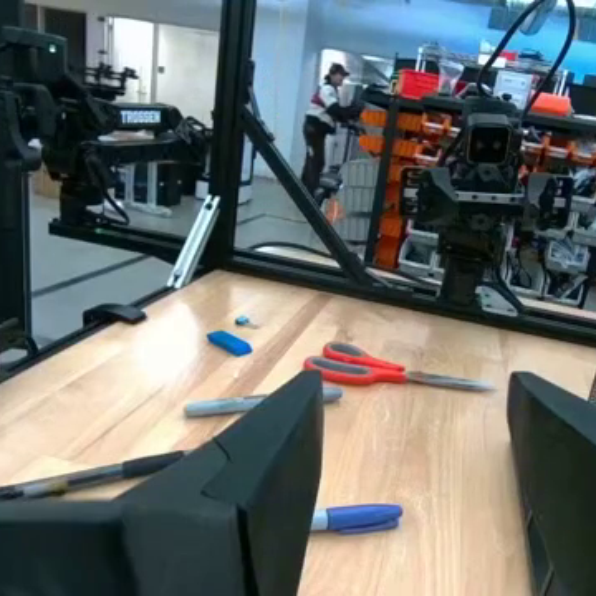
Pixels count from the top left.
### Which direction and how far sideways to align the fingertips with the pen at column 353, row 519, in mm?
16 millimetres left

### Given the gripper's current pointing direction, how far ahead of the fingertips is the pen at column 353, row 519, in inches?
6.5 inches

